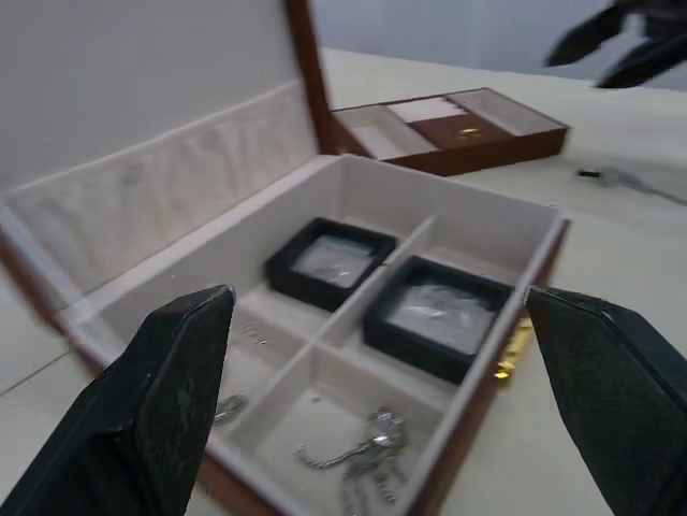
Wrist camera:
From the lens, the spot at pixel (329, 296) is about 0.258 m away.
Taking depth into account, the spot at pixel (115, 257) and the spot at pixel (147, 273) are 0.018 m apart.
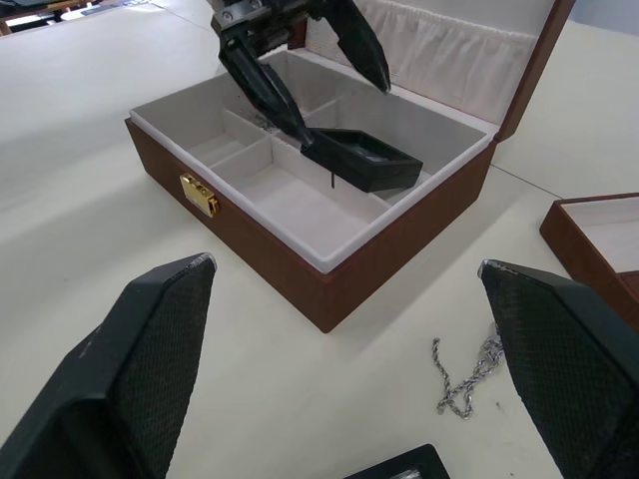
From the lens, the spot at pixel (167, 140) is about 0.268 m away.
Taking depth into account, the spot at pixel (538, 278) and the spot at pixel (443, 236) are 0.204 m apart.
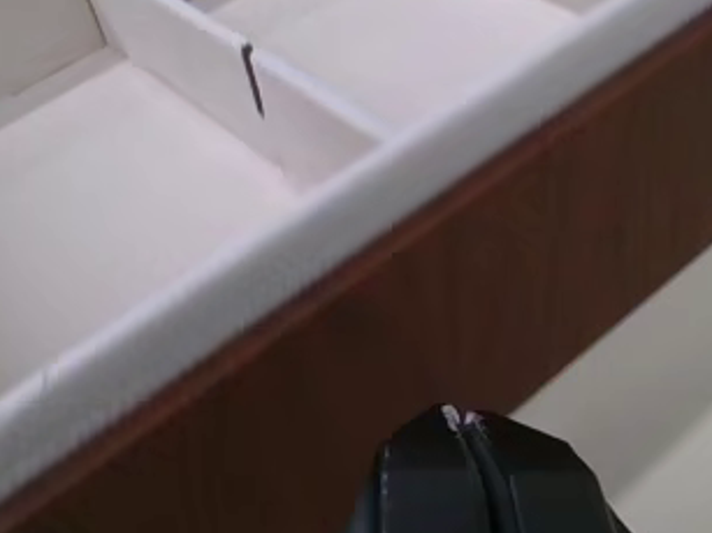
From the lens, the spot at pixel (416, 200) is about 0.106 m away.
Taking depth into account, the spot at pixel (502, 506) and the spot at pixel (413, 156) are 0.047 m apart.
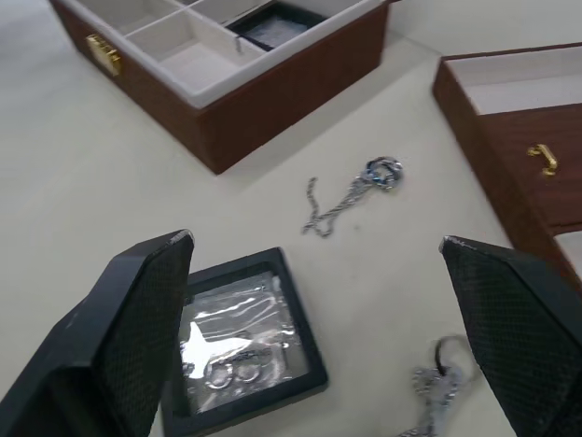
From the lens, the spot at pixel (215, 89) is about 0.201 m away.
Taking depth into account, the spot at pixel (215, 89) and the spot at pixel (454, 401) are 0.192 m apart.
